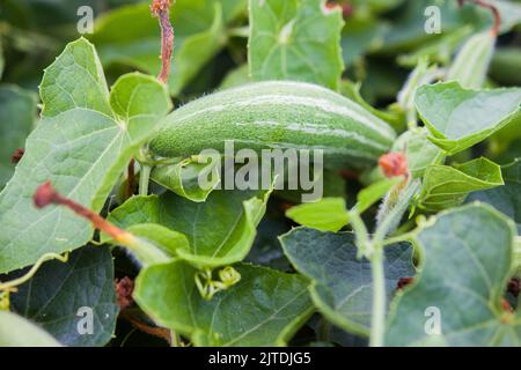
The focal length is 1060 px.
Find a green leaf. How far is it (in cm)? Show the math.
Pixel: (229, 308)
Opposite edges: (134, 296), (310, 312)
Apparent span = sqrt((310 - 134)^2 + (312 - 296)^2) = 177 px
Real span ≈ 6.0 cm
Distance from the camera = focal length * real span / apparent span = 1060 * 6.0 / 177 = 35.9 cm
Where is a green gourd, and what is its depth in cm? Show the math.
Pixel: (277, 123)
Opposite edges: (163, 120), (393, 130)
Apparent span = sqrt((393 - 163)^2 + (130 - 120)^2) = 230 px
Real span ≈ 8.7 cm
Distance from the camera = focal length * real span / apparent span = 1060 * 8.7 / 230 = 40.1 cm
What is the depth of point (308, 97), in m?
0.408
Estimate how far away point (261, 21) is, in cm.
45.5
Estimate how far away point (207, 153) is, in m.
0.399
